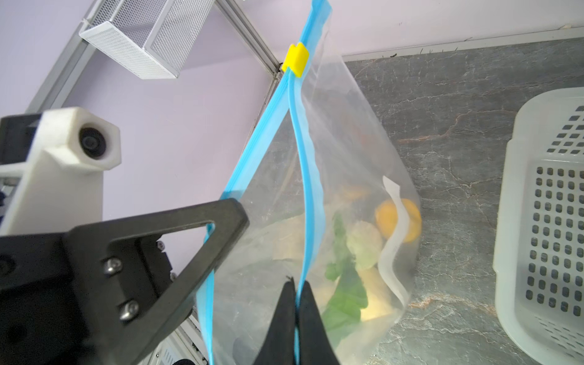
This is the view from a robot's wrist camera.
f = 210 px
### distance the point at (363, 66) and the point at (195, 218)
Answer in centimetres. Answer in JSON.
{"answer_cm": 52.9}

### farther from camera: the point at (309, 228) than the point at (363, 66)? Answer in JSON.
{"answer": false}

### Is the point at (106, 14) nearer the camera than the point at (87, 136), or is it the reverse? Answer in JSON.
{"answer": "point at (87, 136)"}

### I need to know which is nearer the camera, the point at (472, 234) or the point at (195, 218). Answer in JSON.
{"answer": "point at (195, 218)"}

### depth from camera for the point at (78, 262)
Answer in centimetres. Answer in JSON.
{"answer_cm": 9.9}

